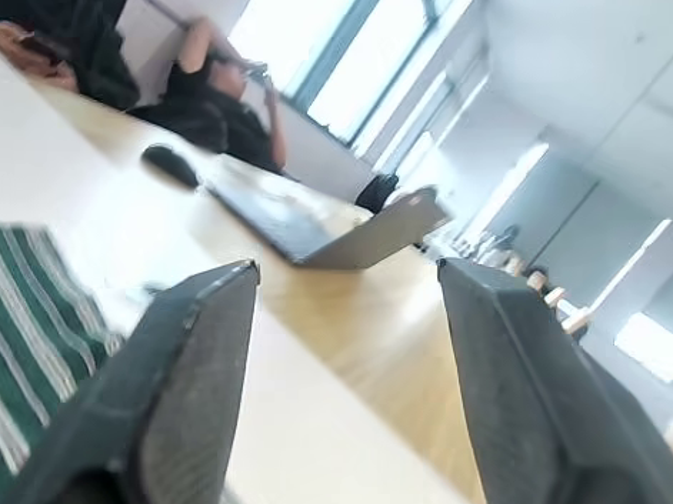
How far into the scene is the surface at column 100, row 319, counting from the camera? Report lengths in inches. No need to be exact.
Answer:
12 in.
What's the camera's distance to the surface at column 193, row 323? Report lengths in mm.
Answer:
66 mm.
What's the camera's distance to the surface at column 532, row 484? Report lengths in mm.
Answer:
61 mm.
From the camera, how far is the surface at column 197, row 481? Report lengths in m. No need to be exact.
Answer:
0.07 m.
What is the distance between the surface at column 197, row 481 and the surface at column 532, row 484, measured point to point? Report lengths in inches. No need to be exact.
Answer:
2 in.
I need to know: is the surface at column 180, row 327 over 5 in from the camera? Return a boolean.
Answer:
False
